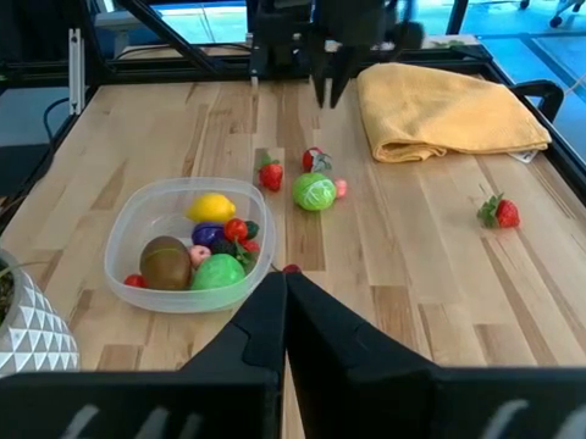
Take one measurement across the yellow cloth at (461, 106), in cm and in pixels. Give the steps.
Physical size ≈ 22.9 cm
Edge pixels: (361, 115), (519, 101)
Size in pixels = √((519 − 361)² + (115 − 101)²) = 159 px
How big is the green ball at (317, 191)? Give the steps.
Physical size ≈ 5.0 cm
Edge pixels: (293, 191), (336, 191)
Size in pixels = 336 − 293 = 43 px
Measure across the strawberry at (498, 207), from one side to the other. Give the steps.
Physical size ≈ 3.7 cm
Edge pixels: (498, 194), (498, 226)
Size in pixels = 226 − 194 = 32 px
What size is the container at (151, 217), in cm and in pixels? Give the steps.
Physical size ≈ 18.1 cm
Edge pixels: (108, 245), (275, 245)
Size in pixels = 275 − 108 = 167 px
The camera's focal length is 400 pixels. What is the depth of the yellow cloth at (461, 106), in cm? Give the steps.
Depth = focal length × physical size / size in pixels = 400 × 22.9 / 159 = 57.6 cm
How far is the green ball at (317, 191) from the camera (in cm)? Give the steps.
Depth = focal length × physical size / size in pixels = 400 × 5.0 / 43 = 46.5 cm
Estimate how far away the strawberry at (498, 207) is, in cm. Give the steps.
Depth = focal length × physical size / size in pixels = 400 × 3.7 / 32 = 46.2 cm
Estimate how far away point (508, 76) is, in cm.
66.9
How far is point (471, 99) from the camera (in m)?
0.573
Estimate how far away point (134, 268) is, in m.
0.442
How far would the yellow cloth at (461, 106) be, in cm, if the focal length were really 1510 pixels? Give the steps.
Depth = focal length × physical size / size in pixels = 1510 × 22.9 / 159 = 217.5 cm
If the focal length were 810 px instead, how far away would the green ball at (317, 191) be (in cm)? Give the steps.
Depth = focal length × physical size / size in pixels = 810 × 5.0 / 43 = 94.2 cm
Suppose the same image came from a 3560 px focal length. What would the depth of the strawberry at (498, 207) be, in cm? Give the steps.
Depth = focal length × physical size / size in pixels = 3560 × 3.7 / 32 = 411.6 cm
